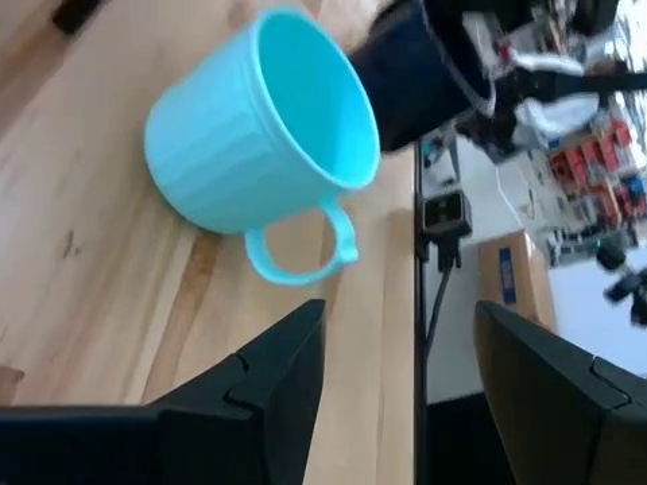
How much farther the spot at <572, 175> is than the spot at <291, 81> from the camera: 411.7 cm.
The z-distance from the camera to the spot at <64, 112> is 20.7 cm.
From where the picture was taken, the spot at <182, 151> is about 20.3 cm away.
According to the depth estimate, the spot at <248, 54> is 17.2 cm from the camera.
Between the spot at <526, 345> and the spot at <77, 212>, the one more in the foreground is the spot at <526, 345>.
